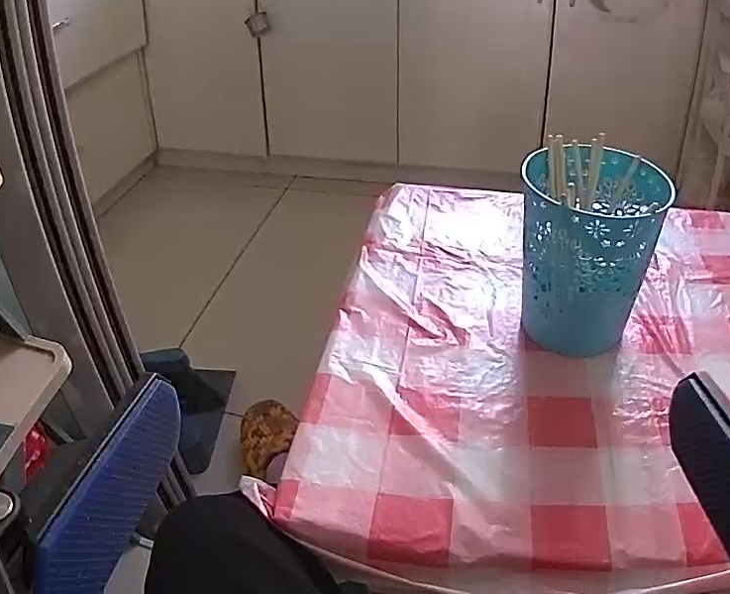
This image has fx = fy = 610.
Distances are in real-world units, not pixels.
Question: distance between pixel (655, 28) and pixel (86, 91)?
Answer: From pixel (655, 28) to pixel (86, 91) it is 139.3cm.

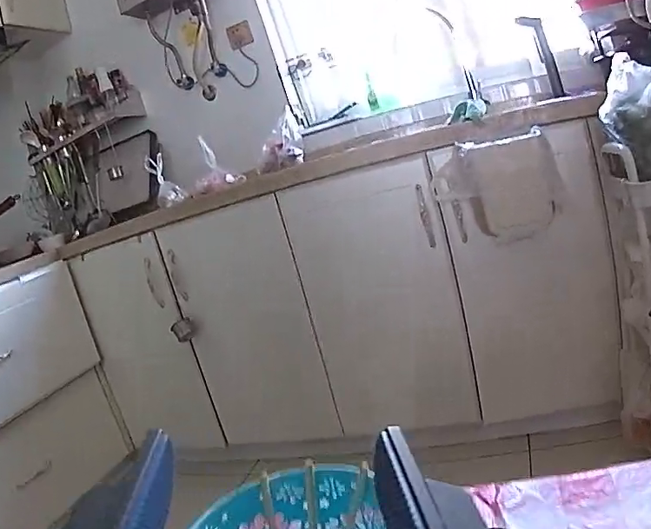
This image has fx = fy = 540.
Question: distance between pixel (481, 383) and pixel (47, 161)?
Answer: From pixel (481, 383) to pixel (47, 161) it is 175.8cm.

